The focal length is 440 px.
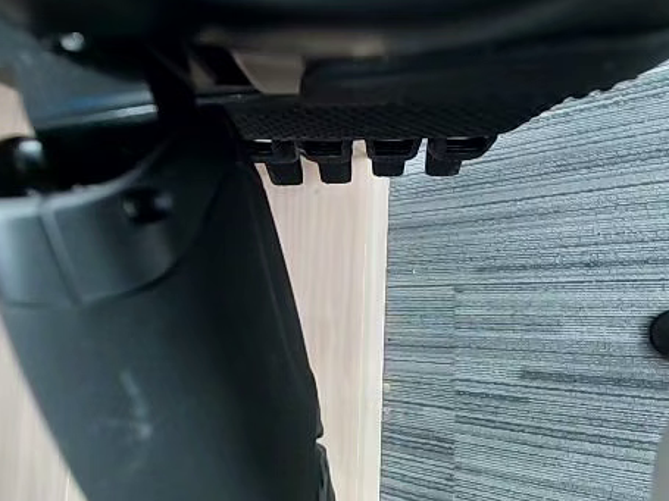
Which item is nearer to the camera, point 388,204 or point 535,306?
point 535,306

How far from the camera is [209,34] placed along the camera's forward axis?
5.1 cm

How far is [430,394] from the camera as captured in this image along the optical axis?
630 mm

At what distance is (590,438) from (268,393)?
57.7cm

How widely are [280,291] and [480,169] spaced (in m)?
0.613

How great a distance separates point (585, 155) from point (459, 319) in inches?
10.73

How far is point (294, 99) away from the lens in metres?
0.063

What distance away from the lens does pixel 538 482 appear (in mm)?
526

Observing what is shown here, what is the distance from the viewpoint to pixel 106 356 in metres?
0.054

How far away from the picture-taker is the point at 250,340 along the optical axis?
6.3 centimetres

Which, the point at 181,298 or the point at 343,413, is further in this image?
the point at 343,413

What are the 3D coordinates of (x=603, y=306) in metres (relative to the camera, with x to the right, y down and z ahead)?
(0.328, 0.068, 0.511)

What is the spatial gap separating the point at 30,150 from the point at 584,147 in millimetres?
620

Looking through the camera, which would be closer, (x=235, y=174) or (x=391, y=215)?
(x=235, y=174)

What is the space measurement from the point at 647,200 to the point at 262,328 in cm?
58.2

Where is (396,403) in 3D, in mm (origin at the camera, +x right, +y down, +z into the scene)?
(94, 234, 660)

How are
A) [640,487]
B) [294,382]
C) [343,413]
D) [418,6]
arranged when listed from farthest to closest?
1. [343,413]
2. [640,487]
3. [294,382]
4. [418,6]

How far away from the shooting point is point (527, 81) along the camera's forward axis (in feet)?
0.191

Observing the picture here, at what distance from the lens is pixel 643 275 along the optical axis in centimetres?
49.1

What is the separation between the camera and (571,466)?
508 millimetres

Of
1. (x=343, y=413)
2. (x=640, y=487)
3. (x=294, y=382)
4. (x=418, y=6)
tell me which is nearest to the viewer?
(x=418, y=6)

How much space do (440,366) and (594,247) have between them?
0.861ft

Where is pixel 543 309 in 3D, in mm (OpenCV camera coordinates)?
(272, 76, 552)
